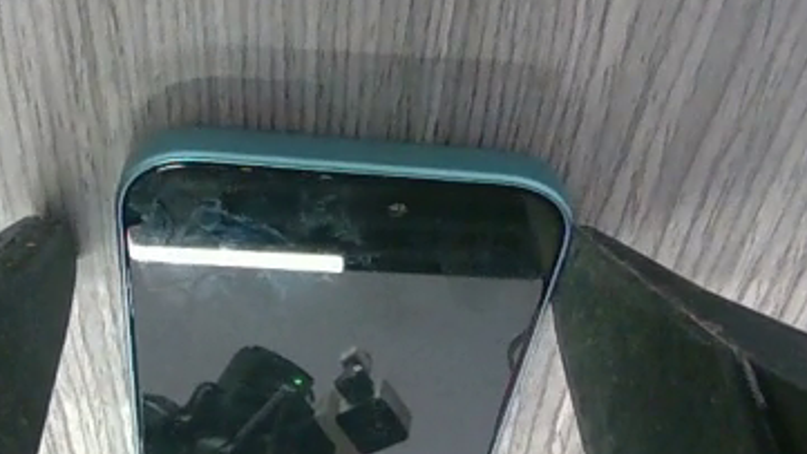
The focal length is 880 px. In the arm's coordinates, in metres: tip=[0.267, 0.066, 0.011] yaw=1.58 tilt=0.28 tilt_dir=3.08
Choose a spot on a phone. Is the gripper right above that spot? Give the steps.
Phone: at (338, 296)
Spot straight below the gripper: (309, 241)
Offset right in the image ≈ 0.005 m
Offset up in the image ≈ -0.002 m
Image right, in the arm's axes = (cos(yaw), sin(yaw)) = (cos(1.58), sin(1.58)) = (-0.009, 1.000)
Image up, in the arm's axes = (-sin(yaw), cos(yaw)) = (-1.000, -0.009)
Move = offset right × image right + offset up × image up = 0.005 × (-0.009, 1.000) + (-0.002) × (-1.000, -0.009) = (0.002, 0.005) m
Goal = tip + move = (0.267, 0.066) + (0.002, 0.005) = (0.269, 0.071) m
Length of the move = √(0.002² + 0.005²) = 0.005 m
Lined up (within 0.02 m)? 0.005 < 0.02, so yes
